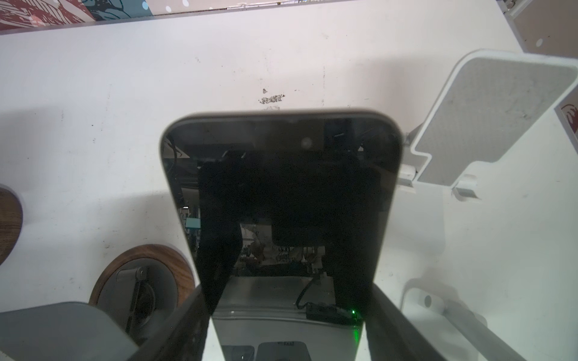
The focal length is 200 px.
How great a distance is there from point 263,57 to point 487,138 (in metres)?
0.245

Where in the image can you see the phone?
[281, 193]

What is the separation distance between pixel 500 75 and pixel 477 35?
246mm

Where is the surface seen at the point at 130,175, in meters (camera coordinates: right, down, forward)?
(-0.174, -0.002, 0.223)

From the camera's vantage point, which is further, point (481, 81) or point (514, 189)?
point (514, 189)

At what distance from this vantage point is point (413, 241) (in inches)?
7.92

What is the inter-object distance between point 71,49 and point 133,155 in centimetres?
18.6

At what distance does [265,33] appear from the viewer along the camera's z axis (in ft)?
0.911

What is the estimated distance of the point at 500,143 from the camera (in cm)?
14.0

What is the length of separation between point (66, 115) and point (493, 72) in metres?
0.406

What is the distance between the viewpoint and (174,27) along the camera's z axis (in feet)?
0.926

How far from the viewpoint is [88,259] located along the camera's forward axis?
19.9 centimetres

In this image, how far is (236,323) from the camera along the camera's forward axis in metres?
0.088

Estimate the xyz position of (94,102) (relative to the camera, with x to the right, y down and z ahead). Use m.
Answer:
(-0.238, -0.087, 0.250)

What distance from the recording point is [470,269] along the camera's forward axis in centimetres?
19.5

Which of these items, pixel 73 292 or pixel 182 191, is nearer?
pixel 182 191

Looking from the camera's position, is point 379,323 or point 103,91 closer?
point 379,323

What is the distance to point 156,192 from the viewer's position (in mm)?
218
